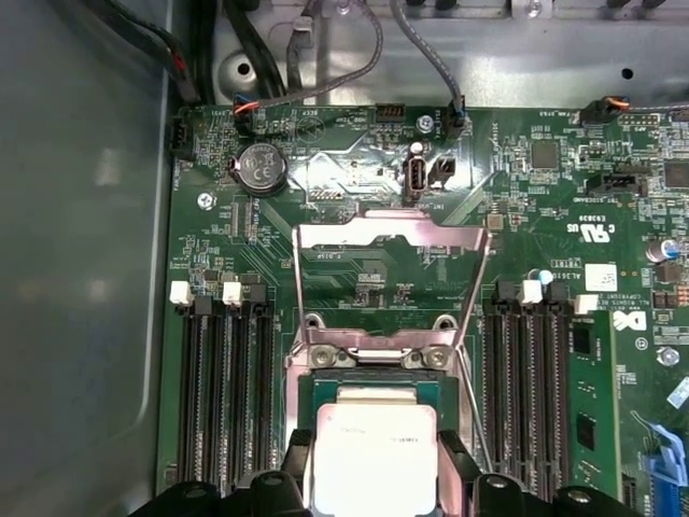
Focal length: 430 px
From the look of it, point (612,393) is 14.3 cm from the camera.
From the look of it, point (385,424) is 14.0 cm from the camera.
From the look of it, point (598,361) is 15.0 cm from the camera.
From the look of it, point (318,82) is 20.6 cm from the camera.
